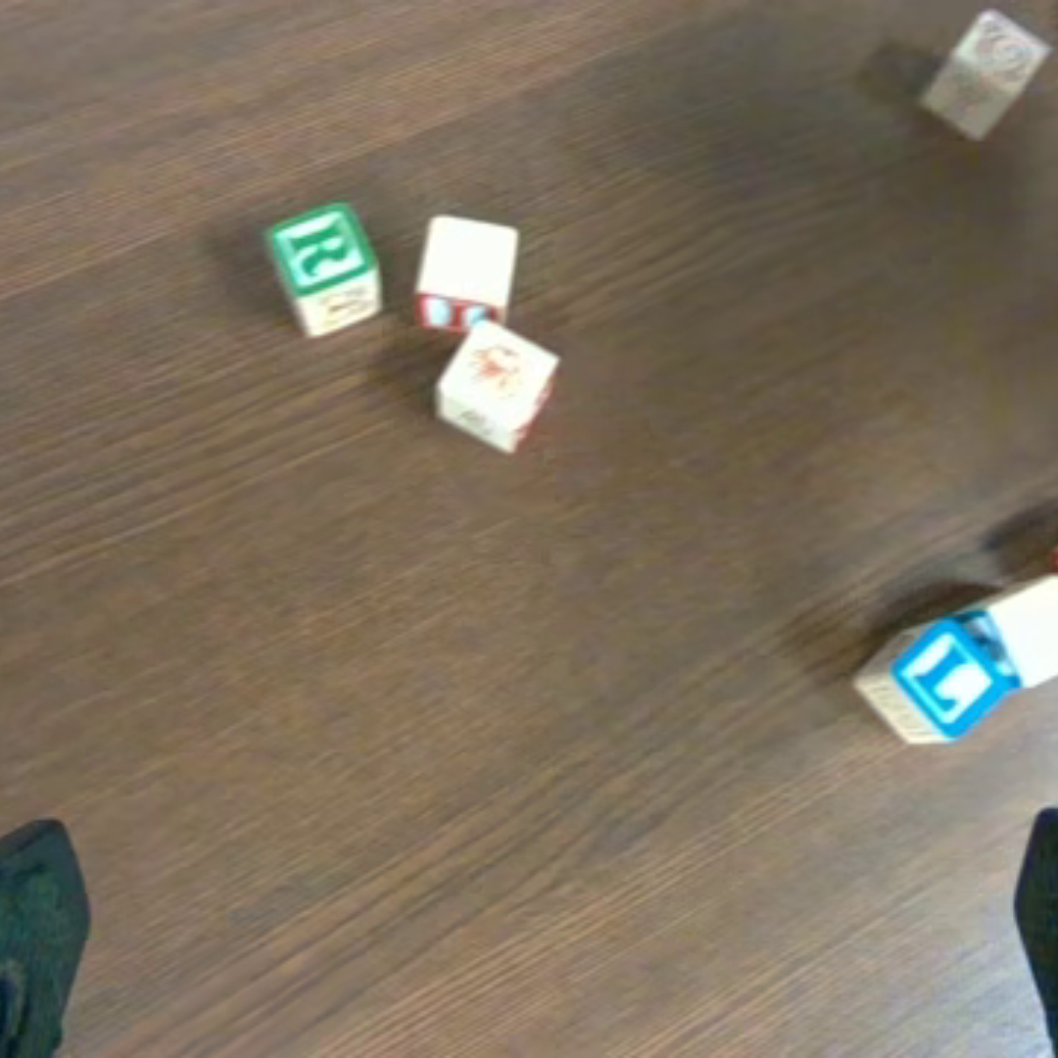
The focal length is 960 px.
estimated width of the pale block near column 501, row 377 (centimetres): 3
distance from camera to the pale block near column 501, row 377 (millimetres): 324
